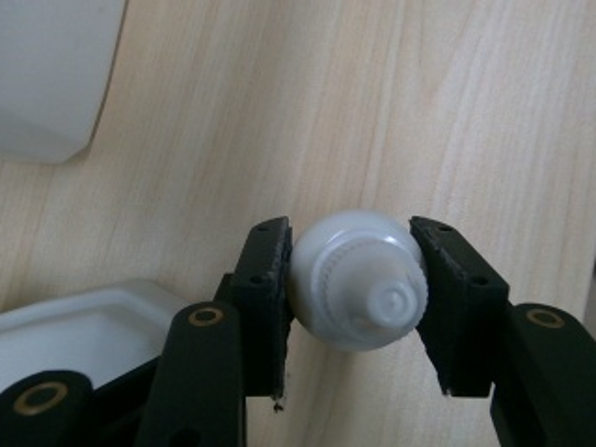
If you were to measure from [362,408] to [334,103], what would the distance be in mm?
105

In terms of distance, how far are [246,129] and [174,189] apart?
0.105 feet

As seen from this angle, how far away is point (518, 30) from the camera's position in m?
0.14

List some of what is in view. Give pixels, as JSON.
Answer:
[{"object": "white bottle", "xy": [358, 289]}]

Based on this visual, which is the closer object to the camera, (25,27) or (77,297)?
(25,27)

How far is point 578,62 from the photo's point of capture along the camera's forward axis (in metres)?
0.14

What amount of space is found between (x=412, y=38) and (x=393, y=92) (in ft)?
0.07

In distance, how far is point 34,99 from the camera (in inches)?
4.11

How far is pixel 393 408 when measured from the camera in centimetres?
13.5

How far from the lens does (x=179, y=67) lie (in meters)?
0.14

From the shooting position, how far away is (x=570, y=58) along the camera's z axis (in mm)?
139

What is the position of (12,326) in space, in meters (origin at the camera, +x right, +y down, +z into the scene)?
(-0.080, 0.029, 0.116)

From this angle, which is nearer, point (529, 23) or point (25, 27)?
point (25, 27)

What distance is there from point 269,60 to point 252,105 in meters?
0.02

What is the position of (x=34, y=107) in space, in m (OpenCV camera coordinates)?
(-0.067, -0.030, 0.105)

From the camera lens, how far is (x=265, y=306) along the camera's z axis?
0.08m

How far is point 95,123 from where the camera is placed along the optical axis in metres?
0.14
